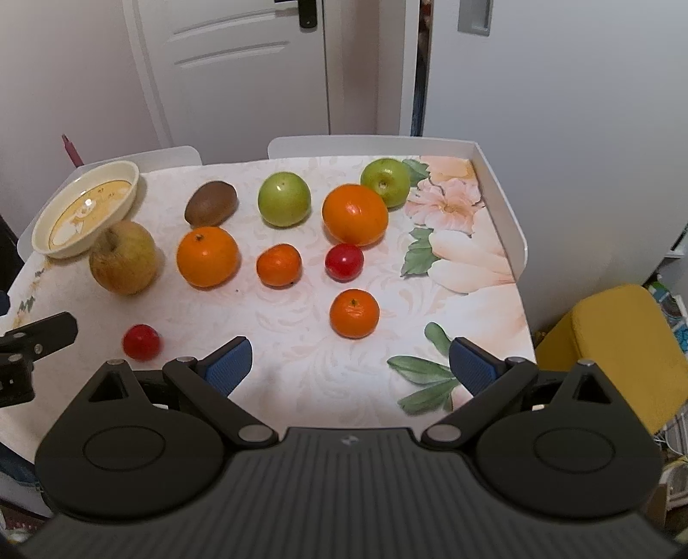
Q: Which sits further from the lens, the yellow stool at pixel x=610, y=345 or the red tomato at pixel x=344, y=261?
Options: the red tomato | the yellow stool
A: the yellow stool
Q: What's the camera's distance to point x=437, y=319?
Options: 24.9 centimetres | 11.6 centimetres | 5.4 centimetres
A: 24.9 centimetres
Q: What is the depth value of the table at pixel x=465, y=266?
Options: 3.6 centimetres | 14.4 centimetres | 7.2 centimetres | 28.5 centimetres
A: 28.5 centimetres
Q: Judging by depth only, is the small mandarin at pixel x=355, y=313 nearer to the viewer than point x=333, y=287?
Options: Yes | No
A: Yes
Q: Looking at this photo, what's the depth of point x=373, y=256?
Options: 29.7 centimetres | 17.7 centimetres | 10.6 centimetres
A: 29.7 centimetres
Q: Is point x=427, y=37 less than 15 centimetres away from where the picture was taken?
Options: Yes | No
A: No
